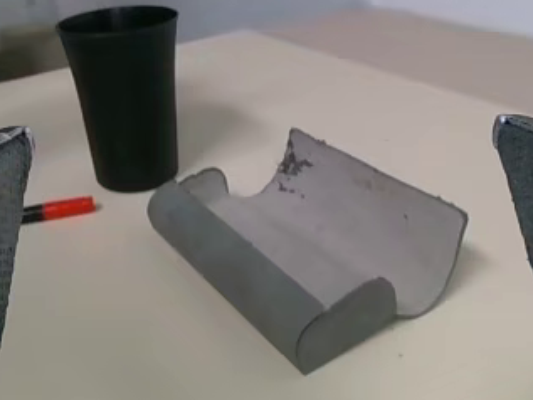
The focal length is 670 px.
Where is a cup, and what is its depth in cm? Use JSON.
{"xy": [121, 94], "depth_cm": 42.2}
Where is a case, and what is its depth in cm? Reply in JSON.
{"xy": [311, 239], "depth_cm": 37.8}
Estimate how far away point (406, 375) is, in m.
0.280
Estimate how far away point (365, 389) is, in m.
0.276
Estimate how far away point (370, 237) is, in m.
0.366
